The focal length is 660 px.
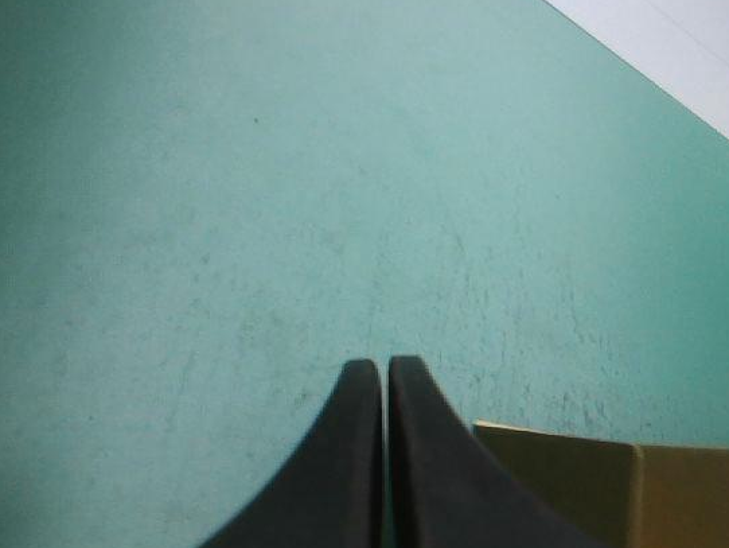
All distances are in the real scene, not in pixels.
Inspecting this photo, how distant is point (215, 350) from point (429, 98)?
0.758 ft

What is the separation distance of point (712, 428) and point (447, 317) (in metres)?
0.251

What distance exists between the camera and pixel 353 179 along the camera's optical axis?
15.13 inches

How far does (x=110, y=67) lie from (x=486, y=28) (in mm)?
294

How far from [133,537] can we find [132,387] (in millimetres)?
58

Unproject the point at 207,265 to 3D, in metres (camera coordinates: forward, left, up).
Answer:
(0.319, 0.075, 0.004)

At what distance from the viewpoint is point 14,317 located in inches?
10.61

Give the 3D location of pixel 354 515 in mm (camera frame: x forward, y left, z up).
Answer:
(73, 1, -26)

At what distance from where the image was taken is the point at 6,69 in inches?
11.60

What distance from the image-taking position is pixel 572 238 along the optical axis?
479mm

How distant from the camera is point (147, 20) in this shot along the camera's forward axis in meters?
0.341

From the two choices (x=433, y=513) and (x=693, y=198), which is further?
(x=693, y=198)

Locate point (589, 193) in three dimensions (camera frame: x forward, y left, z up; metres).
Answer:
(0.508, -0.174, 0.062)

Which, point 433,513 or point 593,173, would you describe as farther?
point 593,173

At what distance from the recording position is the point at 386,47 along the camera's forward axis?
1.422 feet

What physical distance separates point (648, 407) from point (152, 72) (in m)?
0.385

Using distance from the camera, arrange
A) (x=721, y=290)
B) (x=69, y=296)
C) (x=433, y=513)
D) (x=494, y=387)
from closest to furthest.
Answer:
1. (x=433, y=513)
2. (x=69, y=296)
3. (x=494, y=387)
4. (x=721, y=290)

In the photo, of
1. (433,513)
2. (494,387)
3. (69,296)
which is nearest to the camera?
(433,513)

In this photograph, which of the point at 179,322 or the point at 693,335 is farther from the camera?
the point at 693,335

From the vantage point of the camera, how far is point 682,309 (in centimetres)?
52.9

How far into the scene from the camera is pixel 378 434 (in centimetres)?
9.9

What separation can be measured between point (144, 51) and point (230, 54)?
0.047m

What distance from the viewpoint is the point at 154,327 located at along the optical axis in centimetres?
29.8
